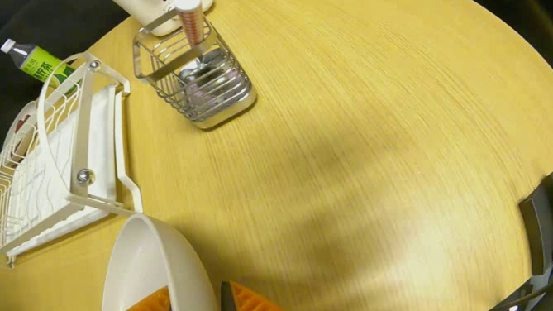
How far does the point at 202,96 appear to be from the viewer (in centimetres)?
21.5

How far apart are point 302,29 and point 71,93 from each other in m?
0.430

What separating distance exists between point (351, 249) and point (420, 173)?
0.077 metres

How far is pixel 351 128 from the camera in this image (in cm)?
20.7

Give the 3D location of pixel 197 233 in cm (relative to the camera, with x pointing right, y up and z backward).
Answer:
(-6.2, -7.3, -20.5)

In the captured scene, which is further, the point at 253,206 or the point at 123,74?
the point at 123,74

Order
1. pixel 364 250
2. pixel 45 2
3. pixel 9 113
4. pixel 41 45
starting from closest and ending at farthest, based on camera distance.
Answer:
pixel 364 250 < pixel 45 2 < pixel 41 45 < pixel 9 113

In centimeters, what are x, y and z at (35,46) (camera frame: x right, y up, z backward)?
(-41.3, 25.2, -30.8)

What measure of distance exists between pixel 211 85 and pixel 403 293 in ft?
0.742

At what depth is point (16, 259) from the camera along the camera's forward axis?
0.949 feet

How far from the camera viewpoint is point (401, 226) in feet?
0.533

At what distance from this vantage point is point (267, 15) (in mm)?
312

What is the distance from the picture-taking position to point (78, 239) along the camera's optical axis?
254 millimetres

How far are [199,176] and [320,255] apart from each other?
0.129 m

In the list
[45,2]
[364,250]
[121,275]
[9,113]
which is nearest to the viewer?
[364,250]

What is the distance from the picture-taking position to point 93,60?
0.918 ft

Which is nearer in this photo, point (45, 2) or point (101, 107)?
point (101, 107)

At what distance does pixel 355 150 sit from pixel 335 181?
0.101ft

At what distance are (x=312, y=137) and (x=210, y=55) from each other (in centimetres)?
10.8

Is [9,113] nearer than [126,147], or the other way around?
[126,147]

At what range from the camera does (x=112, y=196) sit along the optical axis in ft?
0.800

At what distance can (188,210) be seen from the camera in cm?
21.8

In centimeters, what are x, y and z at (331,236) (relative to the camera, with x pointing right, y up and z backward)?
(4.0, -6.1, -17.4)
